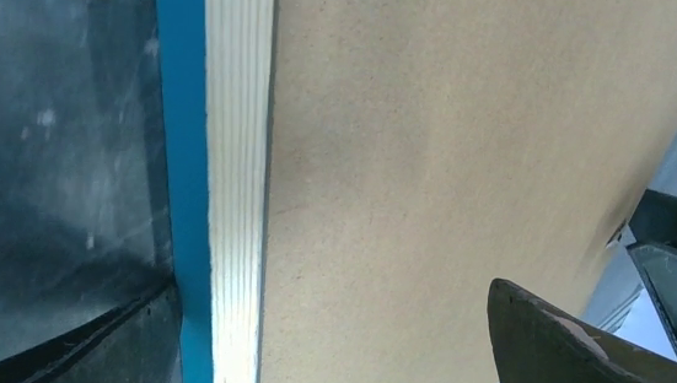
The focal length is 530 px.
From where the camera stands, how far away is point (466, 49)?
169 mm

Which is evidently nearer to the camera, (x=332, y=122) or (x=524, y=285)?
(x=332, y=122)

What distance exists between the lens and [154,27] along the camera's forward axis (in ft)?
0.367

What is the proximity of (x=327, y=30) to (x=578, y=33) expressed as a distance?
0.134 metres

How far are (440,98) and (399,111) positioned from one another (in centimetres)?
1.9

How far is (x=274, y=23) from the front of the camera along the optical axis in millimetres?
118

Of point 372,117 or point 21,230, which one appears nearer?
point 21,230

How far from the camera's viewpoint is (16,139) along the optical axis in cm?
10.4

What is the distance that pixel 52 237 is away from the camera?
0.388 ft

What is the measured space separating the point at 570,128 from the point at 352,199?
0.146 metres

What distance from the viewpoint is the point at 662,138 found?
1.303ft

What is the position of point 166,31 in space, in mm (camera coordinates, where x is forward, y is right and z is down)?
(112, -36, -33)

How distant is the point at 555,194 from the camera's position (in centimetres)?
29.3

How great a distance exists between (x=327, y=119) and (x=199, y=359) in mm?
83

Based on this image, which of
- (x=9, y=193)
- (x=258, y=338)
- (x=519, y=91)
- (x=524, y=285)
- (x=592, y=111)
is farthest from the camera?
(x=524, y=285)

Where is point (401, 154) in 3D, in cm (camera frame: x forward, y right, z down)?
(17.4, 2.0, -1.2)

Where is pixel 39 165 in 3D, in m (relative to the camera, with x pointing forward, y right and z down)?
(0.109, -0.061, -0.005)

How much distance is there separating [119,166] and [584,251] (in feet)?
1.212

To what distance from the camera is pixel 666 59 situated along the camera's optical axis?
0.309m

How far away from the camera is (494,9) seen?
0.551ft

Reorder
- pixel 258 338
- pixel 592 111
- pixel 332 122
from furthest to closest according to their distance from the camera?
pixel 592 111 → pixel 258 338 → pixel 332 122

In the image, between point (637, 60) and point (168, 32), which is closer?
point (168, 32)

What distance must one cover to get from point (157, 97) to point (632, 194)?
0.402 metres
